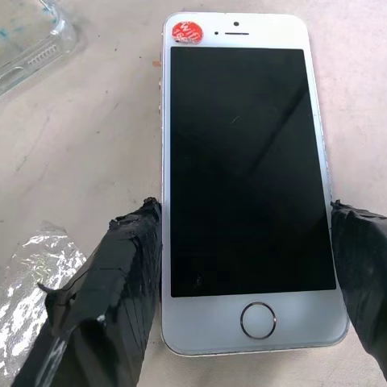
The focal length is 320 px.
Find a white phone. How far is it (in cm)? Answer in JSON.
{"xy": [245, 177], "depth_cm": 10.1}
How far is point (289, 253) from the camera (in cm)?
9.4
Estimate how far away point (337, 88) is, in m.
0.127
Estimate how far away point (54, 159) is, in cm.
11.5
